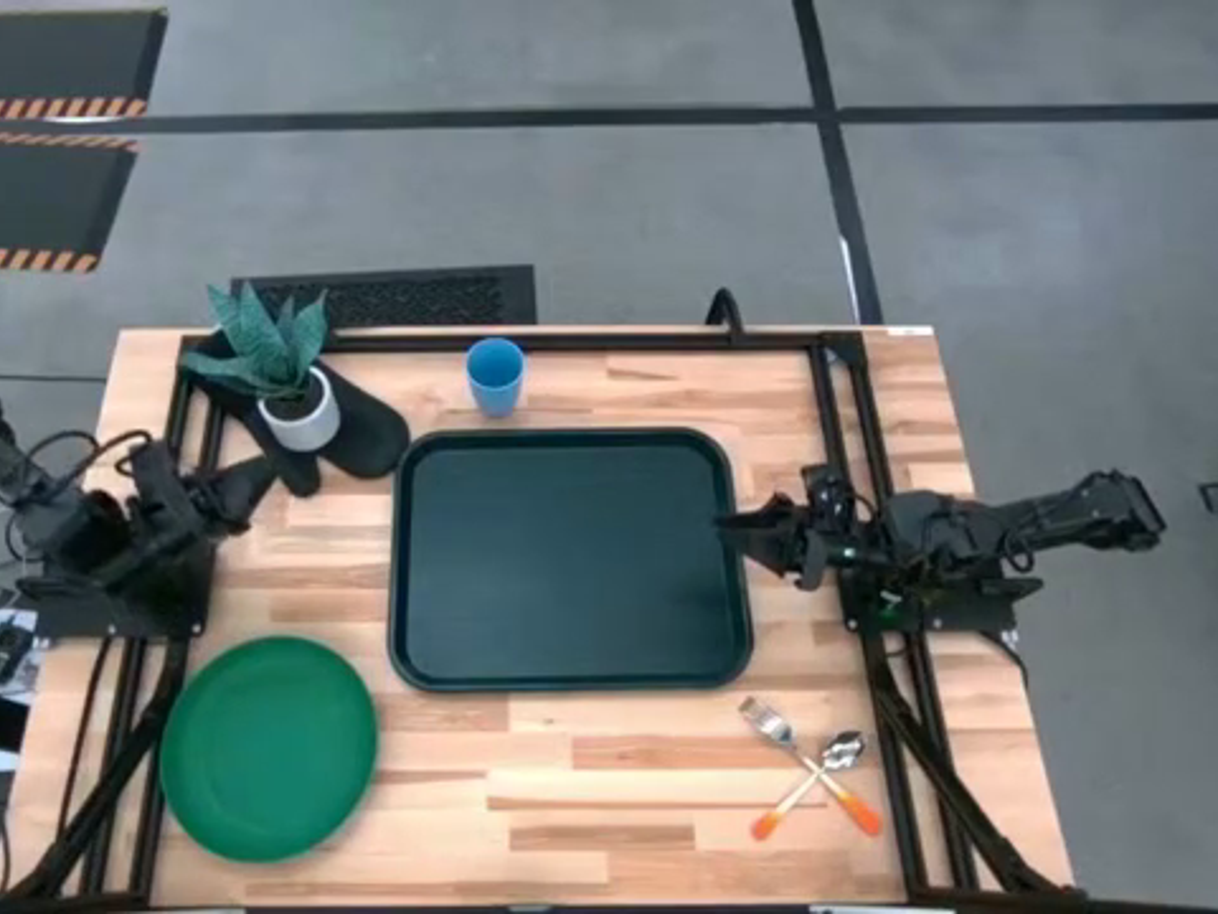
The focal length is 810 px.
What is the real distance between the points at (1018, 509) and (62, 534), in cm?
94.6
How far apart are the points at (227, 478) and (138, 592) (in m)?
0.238
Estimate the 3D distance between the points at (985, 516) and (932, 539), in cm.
14.1
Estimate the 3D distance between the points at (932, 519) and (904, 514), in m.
0.026
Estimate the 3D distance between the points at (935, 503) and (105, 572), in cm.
79.4
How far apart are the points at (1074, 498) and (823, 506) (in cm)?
28.0
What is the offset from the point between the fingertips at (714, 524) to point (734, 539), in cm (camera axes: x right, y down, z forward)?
1.3, 1.3, -3.4
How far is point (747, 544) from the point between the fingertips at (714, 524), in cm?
4.9
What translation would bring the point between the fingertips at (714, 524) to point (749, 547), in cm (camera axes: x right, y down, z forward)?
2.7, 2.1, -3.9
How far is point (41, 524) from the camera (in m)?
0.691
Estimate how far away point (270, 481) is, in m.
0.818
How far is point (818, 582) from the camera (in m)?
0.789
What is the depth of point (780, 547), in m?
0.837
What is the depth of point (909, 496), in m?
0.785
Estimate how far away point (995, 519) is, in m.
0.858
